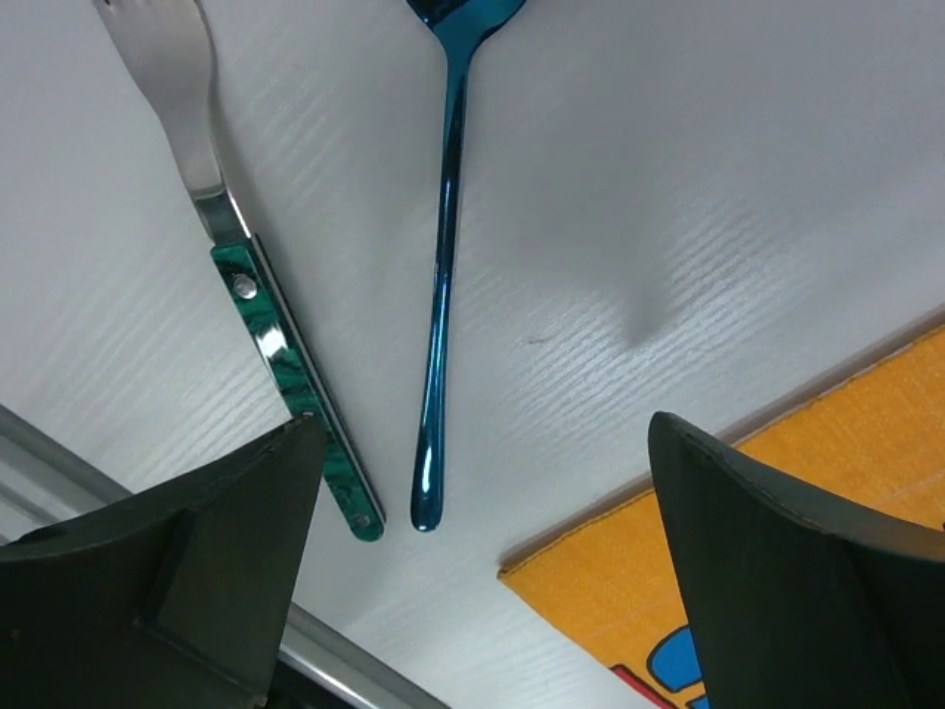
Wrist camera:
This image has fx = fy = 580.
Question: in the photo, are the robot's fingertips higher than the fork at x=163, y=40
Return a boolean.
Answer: False.

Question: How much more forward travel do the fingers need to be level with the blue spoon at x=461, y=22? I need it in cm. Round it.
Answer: 6cm.

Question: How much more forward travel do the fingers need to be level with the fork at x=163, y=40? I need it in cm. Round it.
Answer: 6cm.

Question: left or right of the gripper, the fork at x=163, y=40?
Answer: Left.

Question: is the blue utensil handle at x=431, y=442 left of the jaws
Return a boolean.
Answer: True

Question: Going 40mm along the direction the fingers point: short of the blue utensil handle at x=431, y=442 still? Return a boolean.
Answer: False

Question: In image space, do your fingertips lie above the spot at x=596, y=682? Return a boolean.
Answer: True.

